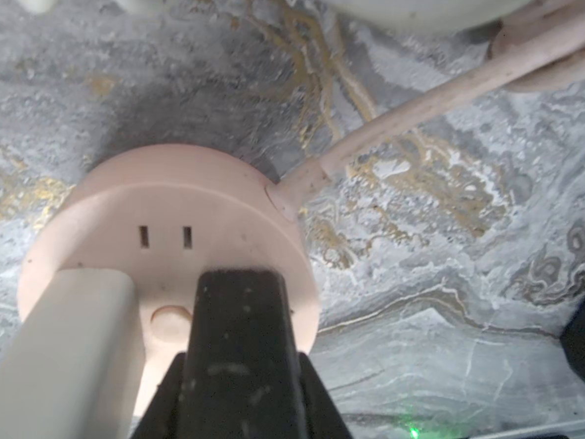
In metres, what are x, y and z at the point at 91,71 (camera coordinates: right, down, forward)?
(-0.072, -0.049, 0.106)

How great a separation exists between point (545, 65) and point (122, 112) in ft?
0.474

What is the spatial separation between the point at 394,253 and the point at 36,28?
0.171m

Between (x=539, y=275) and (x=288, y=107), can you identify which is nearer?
(x=288, y=107)

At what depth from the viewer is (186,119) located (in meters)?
0.121

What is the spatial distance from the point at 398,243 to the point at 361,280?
0.081ft

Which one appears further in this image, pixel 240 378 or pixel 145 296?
pixel 145 296

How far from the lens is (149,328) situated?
0.366 feet

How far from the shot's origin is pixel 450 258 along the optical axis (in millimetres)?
181

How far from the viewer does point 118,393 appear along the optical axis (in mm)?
91

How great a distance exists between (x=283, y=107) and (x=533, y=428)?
0.276 m

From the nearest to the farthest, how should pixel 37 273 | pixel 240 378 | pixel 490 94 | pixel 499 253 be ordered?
pixel 240 378, pixel 37 273, pixel 490 94, pixel 499 253

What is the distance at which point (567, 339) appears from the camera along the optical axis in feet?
0.725

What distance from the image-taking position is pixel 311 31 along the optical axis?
11.7cm

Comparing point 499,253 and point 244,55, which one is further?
point 499,253

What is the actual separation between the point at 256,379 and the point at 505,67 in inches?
4.44

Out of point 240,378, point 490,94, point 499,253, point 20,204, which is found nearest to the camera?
point 240,378

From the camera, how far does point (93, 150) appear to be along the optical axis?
118mm

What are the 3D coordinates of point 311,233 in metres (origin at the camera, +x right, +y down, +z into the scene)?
(0.008, 0.005, 0.157)

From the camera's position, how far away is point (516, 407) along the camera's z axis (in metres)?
0.253

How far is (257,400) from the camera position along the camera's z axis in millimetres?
72

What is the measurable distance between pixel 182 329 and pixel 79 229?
4.5 cm

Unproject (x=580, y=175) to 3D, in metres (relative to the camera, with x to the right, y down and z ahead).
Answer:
(0.132, -0.020, 0.174)
